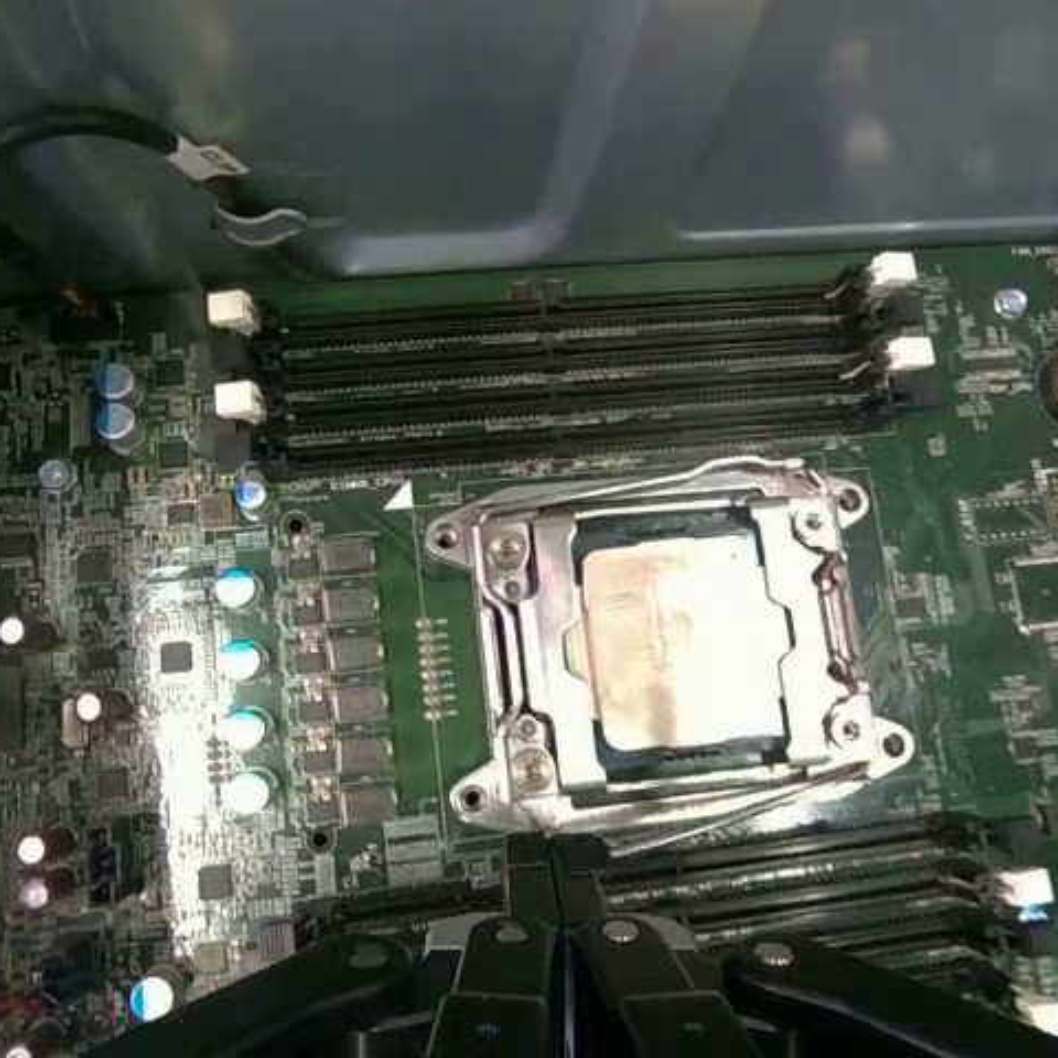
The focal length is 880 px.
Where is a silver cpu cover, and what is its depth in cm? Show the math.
Pixel: (673, 673)
Endpoints: (485, 670), (852, 621)
Size in pixels = √((852 - 485)² + (670 - 621)²) = 370 px
True size ≈ 8.1 cm
Distance = focal length · true size / size in pixels = 880 · 8.1 / 370 = 19.3 cm
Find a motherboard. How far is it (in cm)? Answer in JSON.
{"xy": [276, 541], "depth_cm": 18.8}
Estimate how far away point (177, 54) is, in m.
0.13
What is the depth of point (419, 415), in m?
0.19
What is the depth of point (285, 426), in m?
0.19
